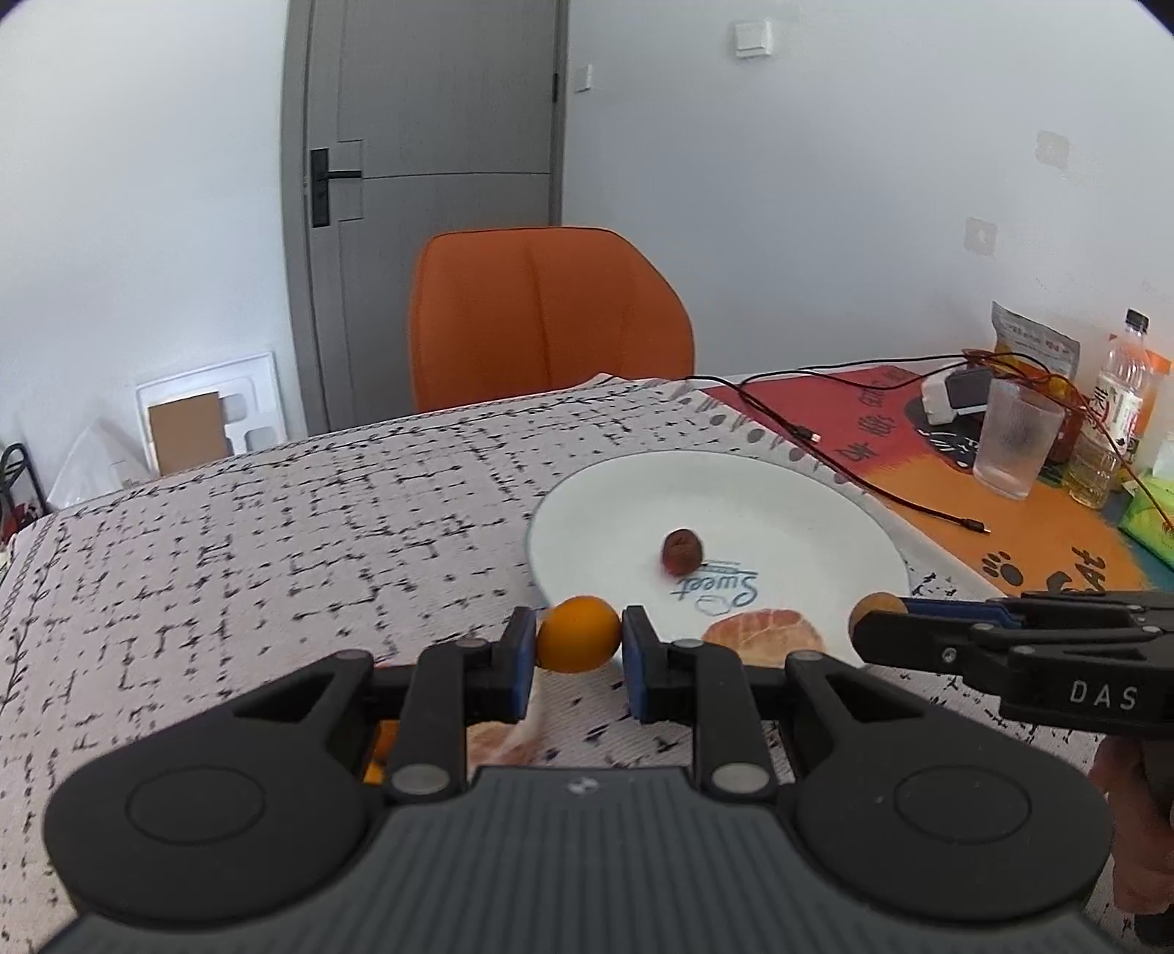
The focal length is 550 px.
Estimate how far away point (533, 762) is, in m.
0.202
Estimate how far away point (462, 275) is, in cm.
69.8
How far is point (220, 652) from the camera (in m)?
0.228
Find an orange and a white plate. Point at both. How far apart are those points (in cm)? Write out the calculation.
Orange: pixel (580, 630), depth ≈ 13.7 cm
White plate: pixel (784, 541), depth ≈ 32.6 cm
Offset in the image plane ≈ 12.8 cm
Depth offset = 32.6 - 13.7 = 18.9 cm
Total distance = √(offset in the image plane² + depth offset²) = √(12.8² + 18.9²) = 22.8 cm
